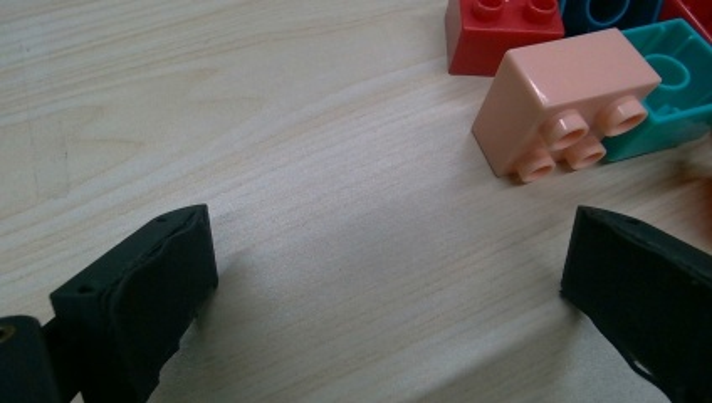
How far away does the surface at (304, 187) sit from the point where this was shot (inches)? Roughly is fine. 4
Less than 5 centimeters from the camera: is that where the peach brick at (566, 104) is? no
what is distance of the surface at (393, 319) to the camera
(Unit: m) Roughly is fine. 0.09
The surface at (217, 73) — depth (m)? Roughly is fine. 0.13
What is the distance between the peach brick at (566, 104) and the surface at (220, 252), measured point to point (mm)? 95
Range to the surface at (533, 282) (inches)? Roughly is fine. 4
